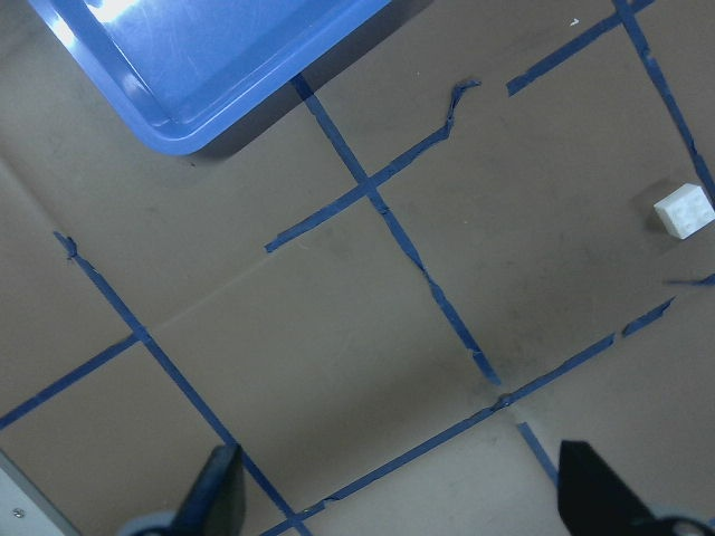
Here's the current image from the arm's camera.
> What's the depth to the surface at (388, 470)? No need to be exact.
501 mm
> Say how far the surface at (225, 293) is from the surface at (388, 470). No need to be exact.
231 mm
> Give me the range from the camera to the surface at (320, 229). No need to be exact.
441 mm
